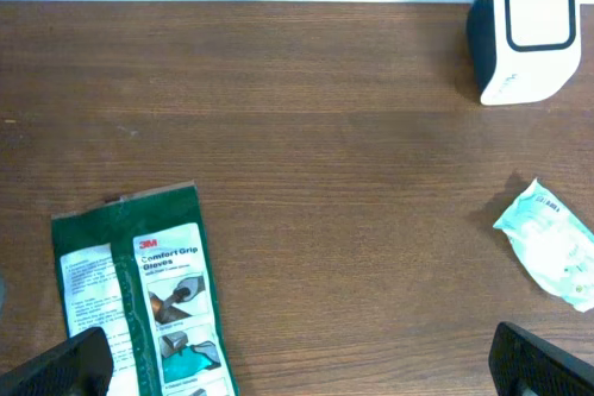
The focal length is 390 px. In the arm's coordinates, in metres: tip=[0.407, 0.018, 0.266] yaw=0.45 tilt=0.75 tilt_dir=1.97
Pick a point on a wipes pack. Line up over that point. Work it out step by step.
Wipes pack: at (570, 264)
Where the gripper would land: (288, 331)
Error right in the picture ≈ 0.270 m
Error up in the picture ≈ 0.063 m
Picture right, in the arm's axes = (cos(yaw), sin(yaw)) = (cos(0.45), sin(0.45)) = (0.900, 0.435)
Picture up, in the arm's axes = (-sin(yaw), cos(yaw)) = (-0.435, 0.900)
Move = error right × picture right + error up × picture up = 0.270 × (0.900, 0.435) + 0.063 × (-0.435, 0.900) = (0.216, 0.174) m
Goal = tip + move = (0.407, 0.018) + (0.216, 0.174) = (0.623, 0.192) m
Length of the move = √(0.216² + 0.174²) = 0.277 m
Already lined up (within 0.02 m)? 0.277 ≥ 0.02, so no
